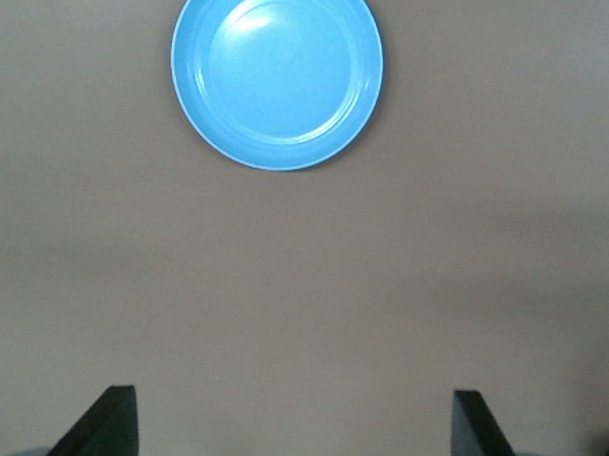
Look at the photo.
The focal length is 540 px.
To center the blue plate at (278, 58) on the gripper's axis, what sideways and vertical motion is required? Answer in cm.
4.0 centimeters to the left, then 16.1 centimeters up

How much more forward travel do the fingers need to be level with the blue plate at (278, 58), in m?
Roughly 0.374 meters

